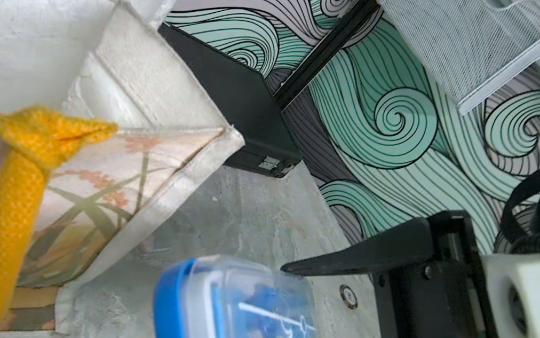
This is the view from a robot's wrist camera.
How far away from the viewer does point (x=469, y=110) sit, in inches? Roughly is fine. Format: JSON
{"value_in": 24}

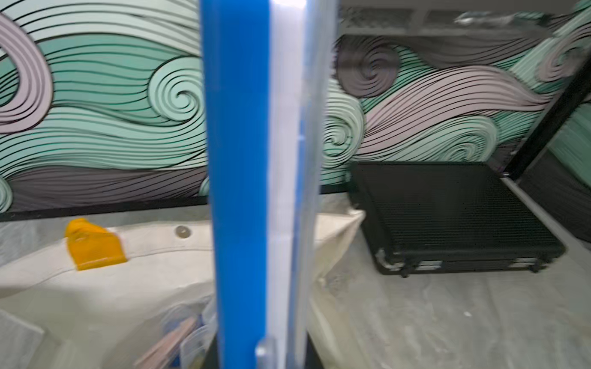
How far away from the viewer does point (x=73, y=269) sit, in inches? Roughly is fine. Format: JSON
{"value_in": 9}

